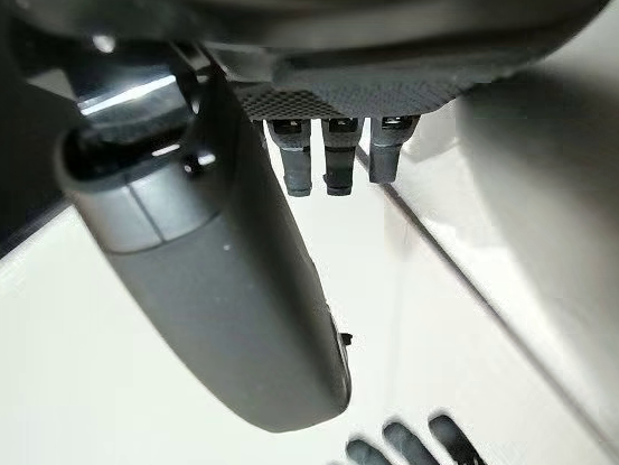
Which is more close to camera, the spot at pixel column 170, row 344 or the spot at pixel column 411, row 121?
The spot at pixel column 170, row 344.
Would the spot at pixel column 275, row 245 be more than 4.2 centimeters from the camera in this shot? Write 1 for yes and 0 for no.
1
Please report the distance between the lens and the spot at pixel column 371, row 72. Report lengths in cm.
Approximately 6.3 centimeters.
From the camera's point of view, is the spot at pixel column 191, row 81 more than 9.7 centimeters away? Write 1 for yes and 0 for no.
0
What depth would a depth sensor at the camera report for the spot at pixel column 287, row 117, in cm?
Approximately 11.2 centimeters.
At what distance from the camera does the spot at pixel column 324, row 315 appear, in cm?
Approximately 7.9 centimeters.
